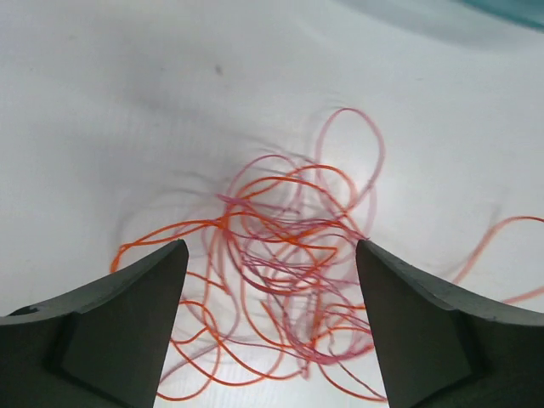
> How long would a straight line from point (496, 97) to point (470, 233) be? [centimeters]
roughly 10.0 centimeters
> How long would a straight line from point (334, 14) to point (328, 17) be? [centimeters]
roughly 0.4 centimeters
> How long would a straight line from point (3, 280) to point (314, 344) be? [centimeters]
roughly 21.4 centimeters
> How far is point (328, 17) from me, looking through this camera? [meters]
roughly 0.204 meters
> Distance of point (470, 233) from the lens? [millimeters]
roughly 254 millimeters
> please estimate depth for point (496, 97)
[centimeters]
roughly 23.4 centimeters
